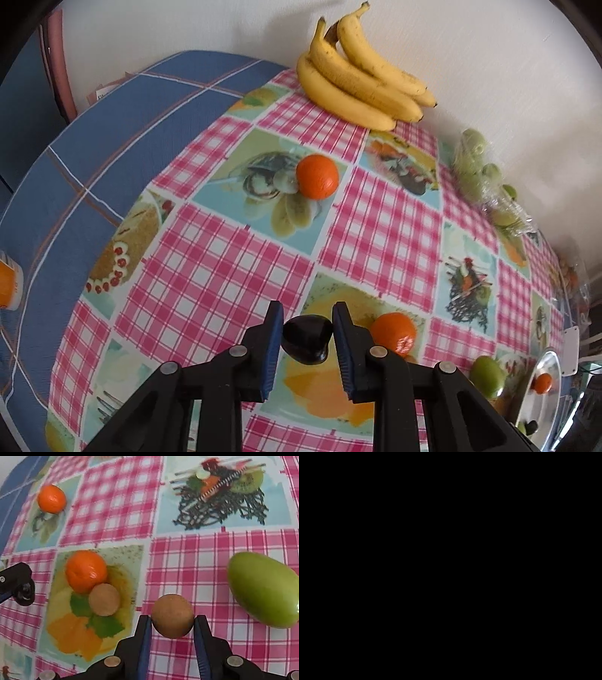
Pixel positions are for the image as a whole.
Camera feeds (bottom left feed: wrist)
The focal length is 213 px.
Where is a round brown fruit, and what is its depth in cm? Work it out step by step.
Position in the image: (172, 616)
Opposite edges: (172, 593), (172, 638)
Apparent size = 638 - 593 = 45 px
Real size ≈ 2.6 cm
Depth = focal length · real size / apparent size = 213 · 2.6 / 45 = 12.3 cm
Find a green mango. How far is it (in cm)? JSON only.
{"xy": [266, 594], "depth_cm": 10.5}
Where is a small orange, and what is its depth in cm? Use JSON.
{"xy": [51, 498], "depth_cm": 22.9}
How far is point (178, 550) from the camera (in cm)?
16.9
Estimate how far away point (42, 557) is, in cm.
23.2
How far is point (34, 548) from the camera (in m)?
0.247
